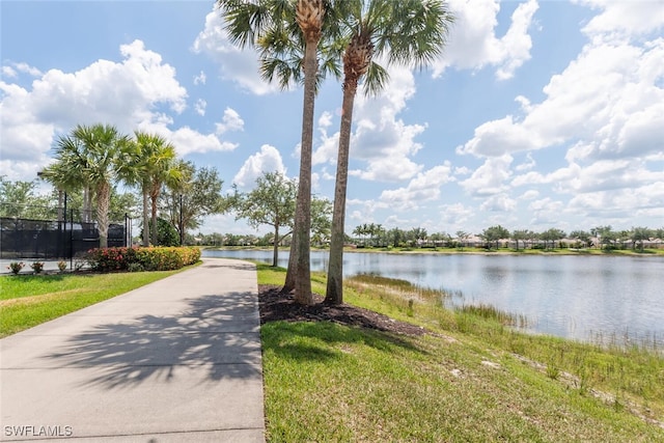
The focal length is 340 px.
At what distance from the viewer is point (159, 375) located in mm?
4180

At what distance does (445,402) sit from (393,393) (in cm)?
58

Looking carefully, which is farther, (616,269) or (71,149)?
(616,269)

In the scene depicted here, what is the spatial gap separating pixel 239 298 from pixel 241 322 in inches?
115

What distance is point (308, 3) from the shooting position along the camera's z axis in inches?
345

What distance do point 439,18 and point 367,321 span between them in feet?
27.8

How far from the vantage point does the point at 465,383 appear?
4707mm

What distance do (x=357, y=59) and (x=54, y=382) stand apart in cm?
955

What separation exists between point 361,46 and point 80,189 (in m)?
15.0

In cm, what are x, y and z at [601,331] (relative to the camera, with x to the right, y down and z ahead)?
(927, 378, 1172)

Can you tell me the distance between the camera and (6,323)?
6.23 meters

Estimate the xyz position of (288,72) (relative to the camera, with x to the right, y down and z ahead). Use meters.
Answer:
(-1.62, -5.62, 12.81)

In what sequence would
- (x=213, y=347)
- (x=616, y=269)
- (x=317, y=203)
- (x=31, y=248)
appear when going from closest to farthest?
(x=213, y=347) < (x=31, y=248) < (x=317, y=203) < (x=616, y=269)

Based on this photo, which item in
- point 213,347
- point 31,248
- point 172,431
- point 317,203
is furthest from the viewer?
point 317,203

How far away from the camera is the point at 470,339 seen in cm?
914

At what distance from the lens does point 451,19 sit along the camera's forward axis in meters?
9.77

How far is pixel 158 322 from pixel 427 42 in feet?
33.4

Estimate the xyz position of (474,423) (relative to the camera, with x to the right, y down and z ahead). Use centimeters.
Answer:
(146, 207, 348)

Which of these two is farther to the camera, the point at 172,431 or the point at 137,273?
the point at 137,273

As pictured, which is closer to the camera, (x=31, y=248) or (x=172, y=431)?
(x=172, y=431)

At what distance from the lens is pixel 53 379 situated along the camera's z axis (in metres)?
4.02

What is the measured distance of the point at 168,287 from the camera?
11.1 meters

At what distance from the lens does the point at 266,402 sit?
11.7 feet
